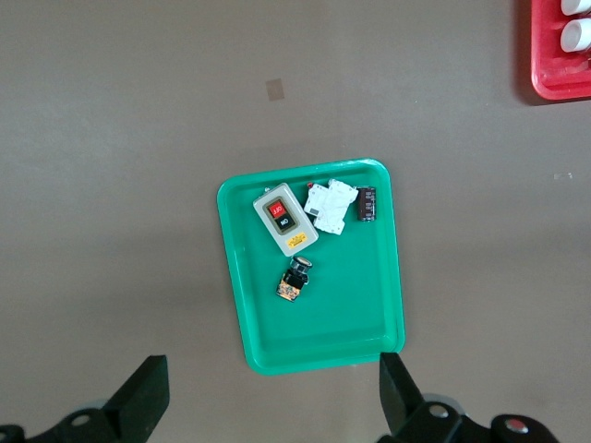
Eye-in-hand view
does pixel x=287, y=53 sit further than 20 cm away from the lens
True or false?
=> true
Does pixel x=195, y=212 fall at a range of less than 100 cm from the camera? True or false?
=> true
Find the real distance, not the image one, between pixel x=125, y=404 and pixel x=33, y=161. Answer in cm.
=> approx. 59.1 cm
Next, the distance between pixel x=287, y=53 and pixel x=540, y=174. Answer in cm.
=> approx. 44.5 cm
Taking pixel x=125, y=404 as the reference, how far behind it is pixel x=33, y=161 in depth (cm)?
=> approx. 44.2 cm
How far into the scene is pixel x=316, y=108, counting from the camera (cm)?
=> approx. 54.8 cm
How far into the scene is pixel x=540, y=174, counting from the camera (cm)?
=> approx. 57.2 cm
